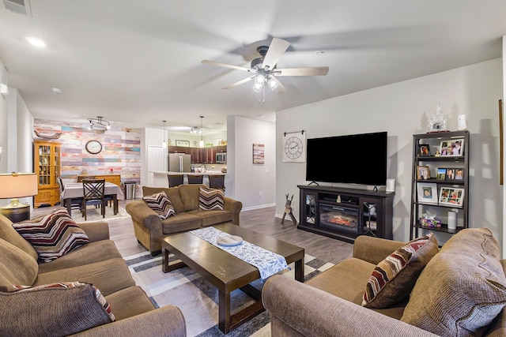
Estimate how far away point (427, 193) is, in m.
3.30
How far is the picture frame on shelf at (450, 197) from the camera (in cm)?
309.0
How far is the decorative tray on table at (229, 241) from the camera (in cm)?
247.7
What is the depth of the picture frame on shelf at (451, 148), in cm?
304.5
